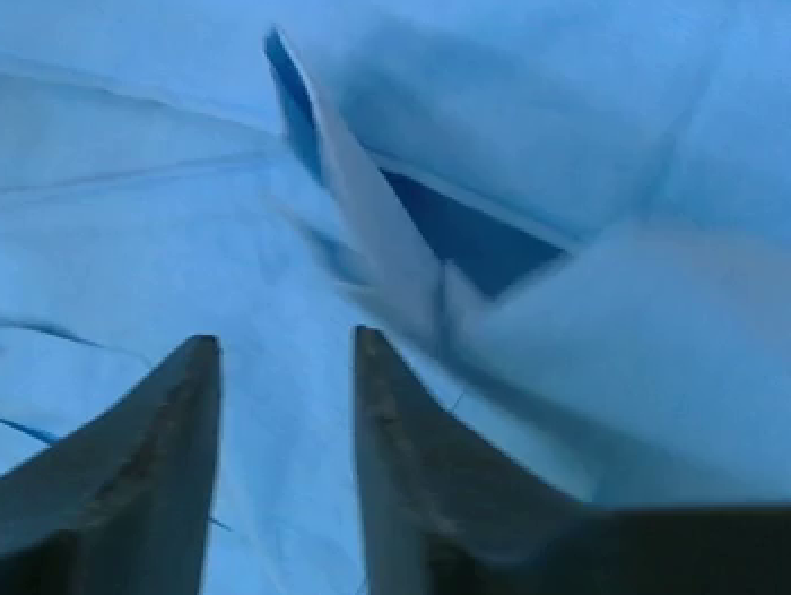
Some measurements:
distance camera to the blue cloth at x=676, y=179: 20 centimetres
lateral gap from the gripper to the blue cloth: right 9 centimetres
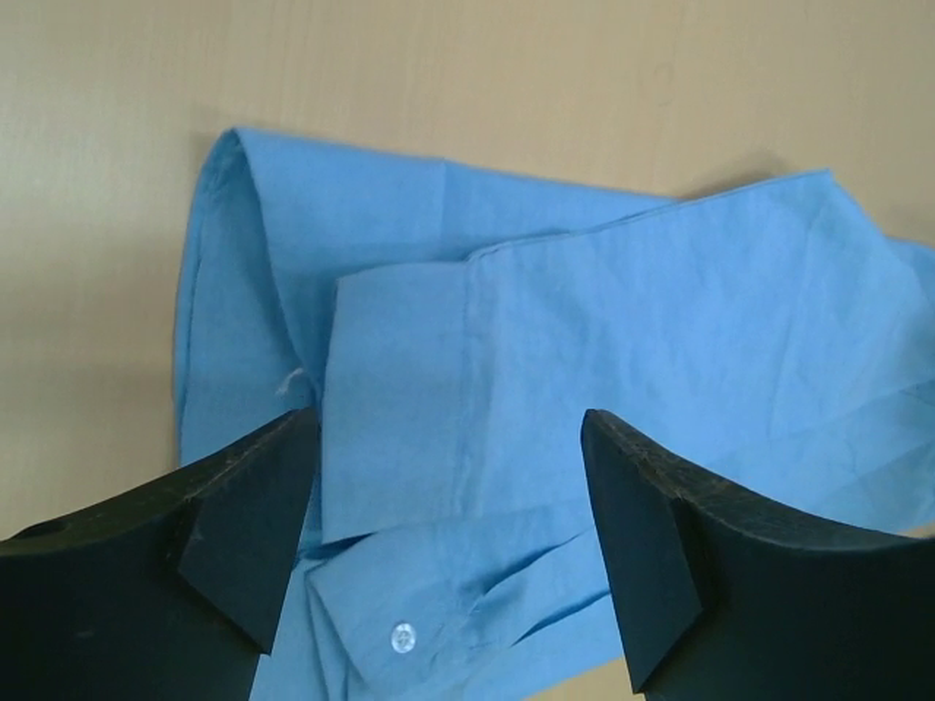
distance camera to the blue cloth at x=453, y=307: 23 centimetres
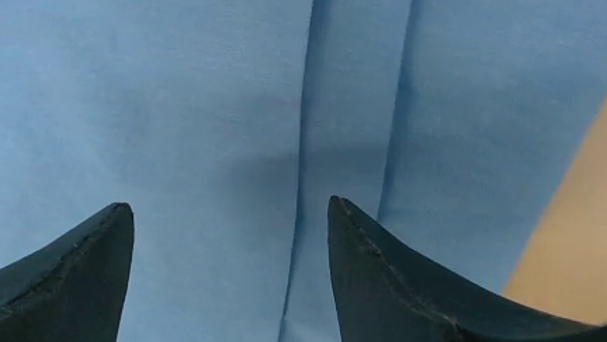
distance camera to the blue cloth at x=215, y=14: 18 centimetres
